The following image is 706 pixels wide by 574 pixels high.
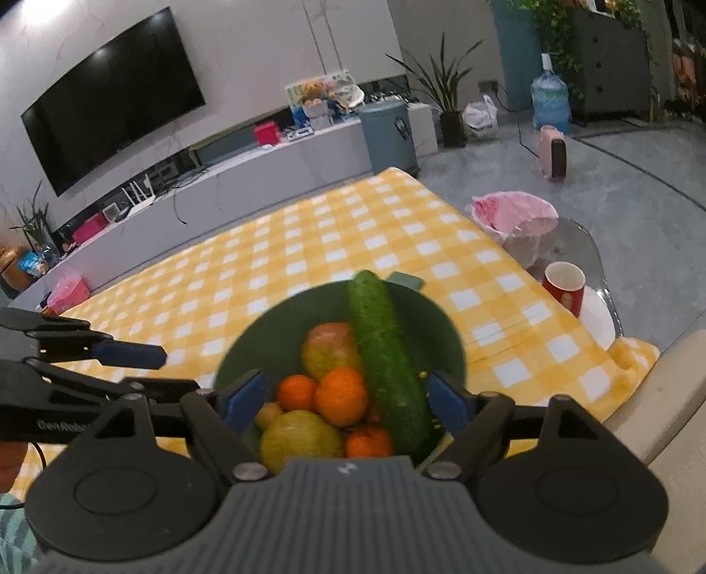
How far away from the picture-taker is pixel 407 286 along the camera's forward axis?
27.3 centimetres

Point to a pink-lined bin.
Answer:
(511, 212)

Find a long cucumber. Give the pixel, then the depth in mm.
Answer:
(384,353), 228 mm

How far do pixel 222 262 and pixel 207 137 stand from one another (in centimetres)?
158.8

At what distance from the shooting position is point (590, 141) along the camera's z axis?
1.566 meters

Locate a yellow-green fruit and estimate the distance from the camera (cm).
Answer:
(300, 435), 21.8 cm

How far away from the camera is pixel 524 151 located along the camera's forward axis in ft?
5.275

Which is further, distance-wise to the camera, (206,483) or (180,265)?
(180,265)

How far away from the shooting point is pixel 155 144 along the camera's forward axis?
162.6cm

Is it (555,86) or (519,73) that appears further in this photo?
(519,73)

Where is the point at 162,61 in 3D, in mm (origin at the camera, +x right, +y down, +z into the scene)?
(-1029, -1302, 1261)

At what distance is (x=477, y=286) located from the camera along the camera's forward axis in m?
0.362

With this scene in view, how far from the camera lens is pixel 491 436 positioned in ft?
0.228

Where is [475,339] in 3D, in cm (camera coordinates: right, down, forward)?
(12.6, 4.2, 31.1)

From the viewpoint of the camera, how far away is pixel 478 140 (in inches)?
72.91

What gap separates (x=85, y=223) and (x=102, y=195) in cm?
22.6

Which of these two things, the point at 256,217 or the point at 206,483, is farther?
the point at 256,217

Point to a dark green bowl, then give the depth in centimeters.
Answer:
(282, 326), 30.6 centimeters

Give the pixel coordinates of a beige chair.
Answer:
(675, 384)

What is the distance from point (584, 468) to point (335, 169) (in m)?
1.876

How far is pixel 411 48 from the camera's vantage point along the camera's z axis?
1616 mm

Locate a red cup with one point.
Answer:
(565, 282)

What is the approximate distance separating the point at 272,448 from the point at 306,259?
331 millimetres
